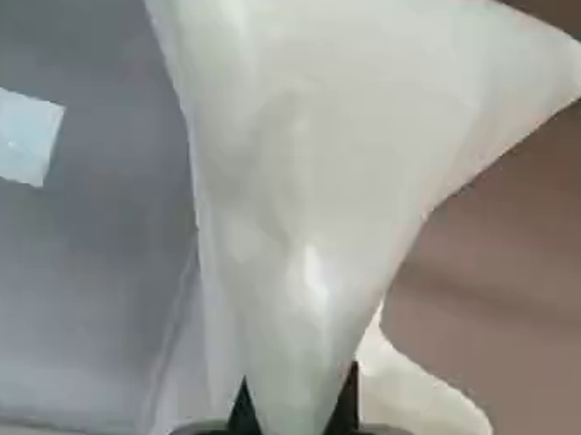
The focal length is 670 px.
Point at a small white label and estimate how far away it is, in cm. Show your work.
Location: (17, 136)
Opposite edges: (5, 179), (29, 97)
Size in pixels = sqrt((29 - 5)^2 + (179 - 97)^2) = 85 px
Real size: about 4.5 cm
Distance from the camera = focal length * real size / size in pixels = 670 * 4.5 / 85 = 35.5 cm
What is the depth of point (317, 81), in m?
0.139
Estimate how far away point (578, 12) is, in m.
0.446
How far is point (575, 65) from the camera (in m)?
0.189
